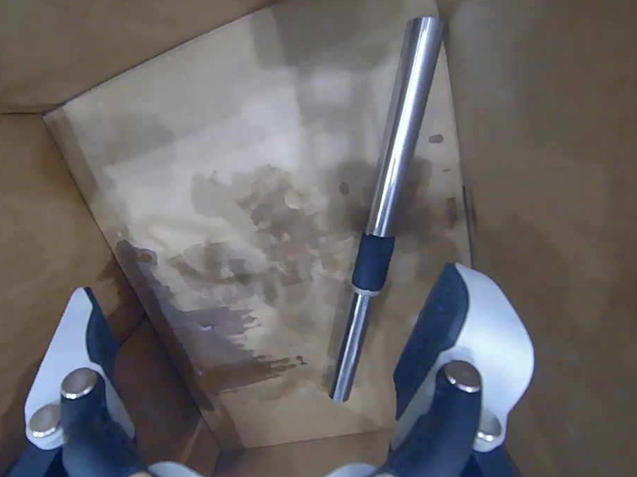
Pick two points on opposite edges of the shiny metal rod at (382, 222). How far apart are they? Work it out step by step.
Actual span ≈ 22.8 cm
Endpoints: (344, 401), (428, 16)
Span in the image = √((428 − 344)² + (401 − 16)²) = 394 px
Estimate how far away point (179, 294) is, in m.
0.233
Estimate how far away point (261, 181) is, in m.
0.198
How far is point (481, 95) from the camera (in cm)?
14.2
